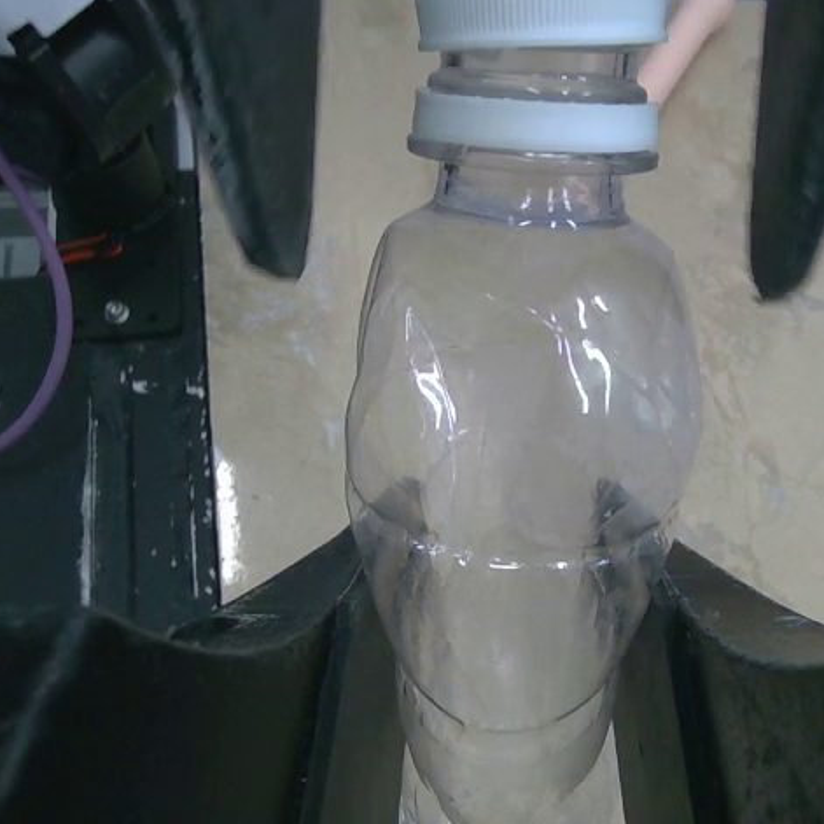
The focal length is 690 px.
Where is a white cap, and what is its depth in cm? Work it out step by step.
Location: (462, 18)
Opposite edges: (418, 18), (663, 18)
Span in the image = 663 − 418 = 245 px
Physical span ≈ 2.8 cm
Depth = focal length × physical span / span in the image = 690 × 2.8 / 245 = 7.9 cm
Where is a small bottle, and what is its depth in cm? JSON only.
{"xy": [525, 408], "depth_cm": 8.6}
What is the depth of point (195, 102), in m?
0.09
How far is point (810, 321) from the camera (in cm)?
52.2
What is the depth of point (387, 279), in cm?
9.1
